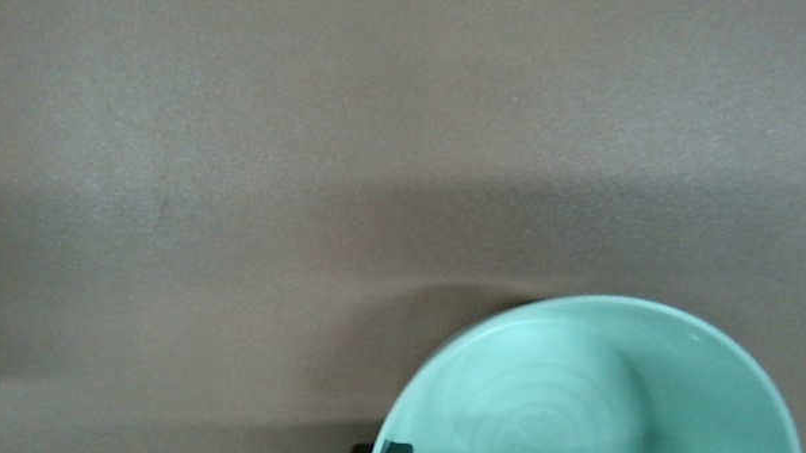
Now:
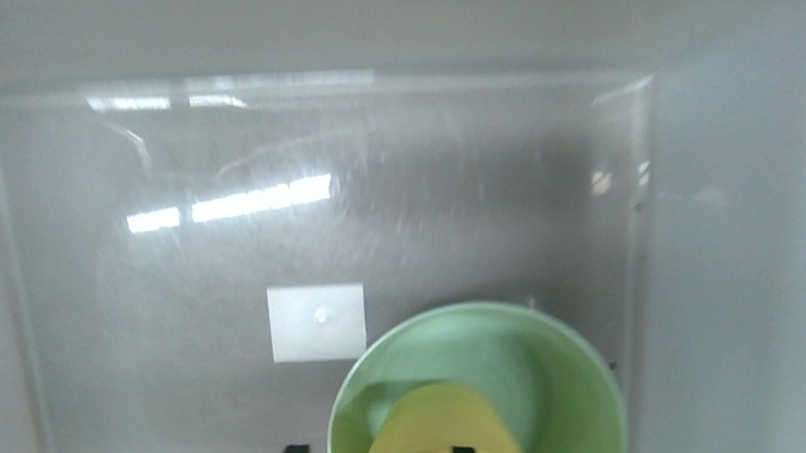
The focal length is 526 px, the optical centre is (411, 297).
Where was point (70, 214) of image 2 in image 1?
out of view
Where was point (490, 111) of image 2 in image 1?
out of view
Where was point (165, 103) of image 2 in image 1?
out of view
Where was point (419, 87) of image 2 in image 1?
out of view
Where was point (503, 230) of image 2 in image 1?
out of view
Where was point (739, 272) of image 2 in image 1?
out of view
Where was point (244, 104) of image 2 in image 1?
out of view
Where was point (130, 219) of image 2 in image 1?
out of view
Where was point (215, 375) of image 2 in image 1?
out of view
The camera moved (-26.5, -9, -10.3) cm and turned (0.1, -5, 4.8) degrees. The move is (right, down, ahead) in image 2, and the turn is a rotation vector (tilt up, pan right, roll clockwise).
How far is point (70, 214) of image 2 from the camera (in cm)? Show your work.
In image 1: out of view, so can't triangulate
Estimated depth ≈ 24.1 cm
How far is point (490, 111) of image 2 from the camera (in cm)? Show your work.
In image 1: out of view, so can't triangulate
Estimated depth ≈ 23.2 cm
